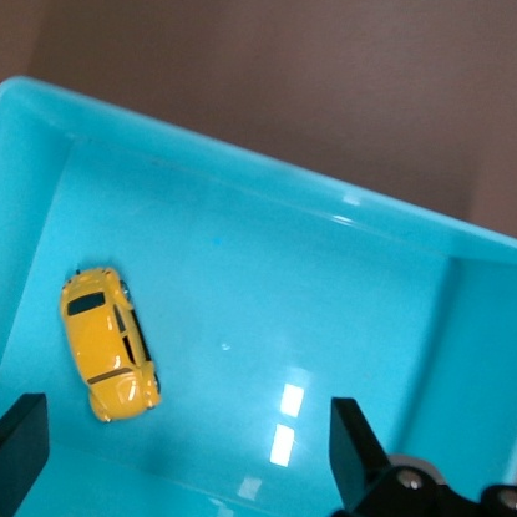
Operator: lateral offset of the car from the gripper fingers? Answer in cm. Roughly is fine.
Robot: left 6
Operator: Please estimate how far the car lies ahead of the gripper tips along its pointing axis. Answer in cm. Roughly is fine. Digits only.
Robot: 15
